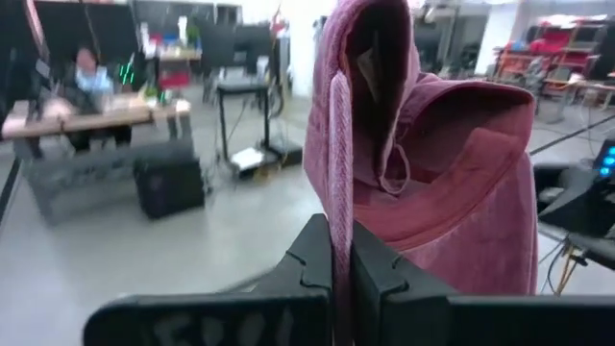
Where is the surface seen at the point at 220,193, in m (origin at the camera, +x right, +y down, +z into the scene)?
(-0.943, 0.185, 3.266)

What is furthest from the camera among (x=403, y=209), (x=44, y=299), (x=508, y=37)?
(x=508, y=37)

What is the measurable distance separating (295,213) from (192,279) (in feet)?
3.738

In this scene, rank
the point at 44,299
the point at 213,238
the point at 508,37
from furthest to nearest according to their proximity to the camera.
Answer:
1. the point at 508,37
2. the point at 213,238
3. the point at 44,299

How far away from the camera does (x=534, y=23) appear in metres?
4.726

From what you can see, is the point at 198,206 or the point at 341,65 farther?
the point at 198,206

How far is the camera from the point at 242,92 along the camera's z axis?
3.683 meters

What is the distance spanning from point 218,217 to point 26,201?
1.880 meters

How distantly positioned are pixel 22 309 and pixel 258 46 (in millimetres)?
3180

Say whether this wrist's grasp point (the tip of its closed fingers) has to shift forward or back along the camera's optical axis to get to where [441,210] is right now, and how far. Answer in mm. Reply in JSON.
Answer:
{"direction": "forward", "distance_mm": 46}

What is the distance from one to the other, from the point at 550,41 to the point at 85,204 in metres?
6.509

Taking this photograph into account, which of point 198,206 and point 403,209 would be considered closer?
point 403,209

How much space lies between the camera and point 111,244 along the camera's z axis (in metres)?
2.433

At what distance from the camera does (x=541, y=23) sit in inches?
184.79

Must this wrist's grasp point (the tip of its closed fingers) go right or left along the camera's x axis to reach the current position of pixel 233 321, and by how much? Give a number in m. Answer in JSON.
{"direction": "left", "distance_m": 0.019}

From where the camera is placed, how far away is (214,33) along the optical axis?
3.539 metres

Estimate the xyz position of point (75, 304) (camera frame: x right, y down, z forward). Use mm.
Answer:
(-1446, 789, 1894)

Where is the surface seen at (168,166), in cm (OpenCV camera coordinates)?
(-123.2, -8.0, 269.6)

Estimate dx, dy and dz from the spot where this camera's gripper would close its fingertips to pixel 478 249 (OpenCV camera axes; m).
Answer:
(0.078, 0.020, 0.053)

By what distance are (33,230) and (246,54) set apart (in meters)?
2.707

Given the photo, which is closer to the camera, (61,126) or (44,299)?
(44,299)

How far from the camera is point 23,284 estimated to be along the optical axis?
2.014 metres

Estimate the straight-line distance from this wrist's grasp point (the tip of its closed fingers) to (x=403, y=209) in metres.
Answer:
0.058

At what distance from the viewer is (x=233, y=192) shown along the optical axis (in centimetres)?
330.4

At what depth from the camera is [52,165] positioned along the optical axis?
111.99 inches

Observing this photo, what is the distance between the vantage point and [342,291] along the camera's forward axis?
0.084 metres

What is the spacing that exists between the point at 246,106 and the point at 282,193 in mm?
2693
